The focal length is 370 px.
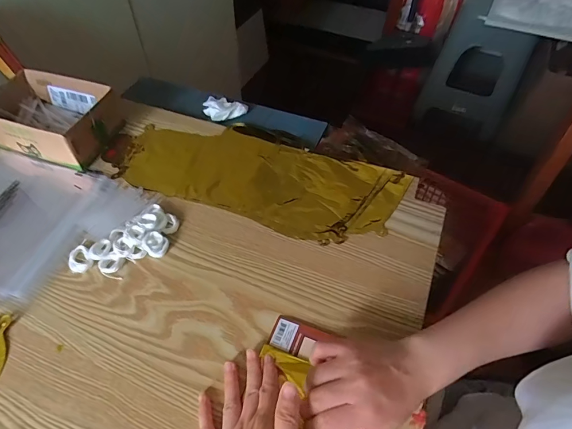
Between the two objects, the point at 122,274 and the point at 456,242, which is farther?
the point at 456,242

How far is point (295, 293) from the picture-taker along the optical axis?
0.437 metres

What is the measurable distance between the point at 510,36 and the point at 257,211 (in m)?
1.657

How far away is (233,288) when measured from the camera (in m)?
0.437

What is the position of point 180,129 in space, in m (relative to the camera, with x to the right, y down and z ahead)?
(-0.183, -0.147, 0.623)

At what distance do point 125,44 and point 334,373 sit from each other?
1.025 meters

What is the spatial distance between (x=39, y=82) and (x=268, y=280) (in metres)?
0.541

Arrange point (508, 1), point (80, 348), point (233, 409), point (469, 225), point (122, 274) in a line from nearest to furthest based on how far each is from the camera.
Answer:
point (233, 409) < point (80, 348) < point (122, 274) < point (469, 225) < point (508, 1)

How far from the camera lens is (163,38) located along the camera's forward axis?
1.349 meters

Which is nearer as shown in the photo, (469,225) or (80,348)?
(80,348)

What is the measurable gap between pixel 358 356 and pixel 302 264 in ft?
0.489

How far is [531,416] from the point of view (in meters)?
0.244

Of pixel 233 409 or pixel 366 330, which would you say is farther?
pixel 366 330

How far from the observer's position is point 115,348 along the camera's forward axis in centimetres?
39.0

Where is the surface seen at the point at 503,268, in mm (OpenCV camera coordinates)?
(489, 123, 867)

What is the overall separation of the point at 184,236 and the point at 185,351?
0.503 feet

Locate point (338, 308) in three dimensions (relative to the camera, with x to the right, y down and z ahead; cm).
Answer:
(6.0, 10.8, 42.7)

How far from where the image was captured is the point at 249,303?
1.399ft

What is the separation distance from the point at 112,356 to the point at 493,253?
2.647ft

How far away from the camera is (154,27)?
131.7cm

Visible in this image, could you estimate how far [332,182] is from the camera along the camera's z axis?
538 millimetres

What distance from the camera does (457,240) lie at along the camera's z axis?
972 millimetres

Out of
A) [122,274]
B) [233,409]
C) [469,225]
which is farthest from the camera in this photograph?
[469,225]
